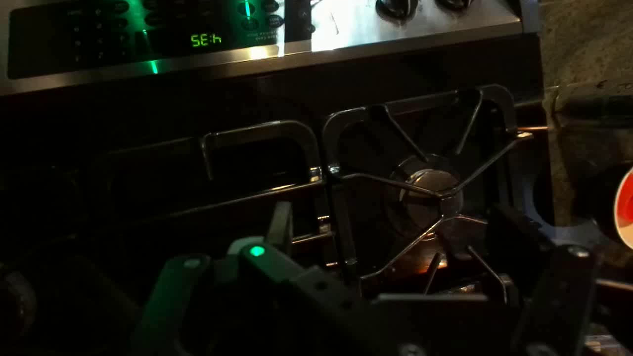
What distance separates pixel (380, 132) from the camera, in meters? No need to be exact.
0.40m
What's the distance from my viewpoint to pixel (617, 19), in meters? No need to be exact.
0.47m
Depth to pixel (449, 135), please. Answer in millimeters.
416mm
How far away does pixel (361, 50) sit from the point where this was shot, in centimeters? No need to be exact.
38cm
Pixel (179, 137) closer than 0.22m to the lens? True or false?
false
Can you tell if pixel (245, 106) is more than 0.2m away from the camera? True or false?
true
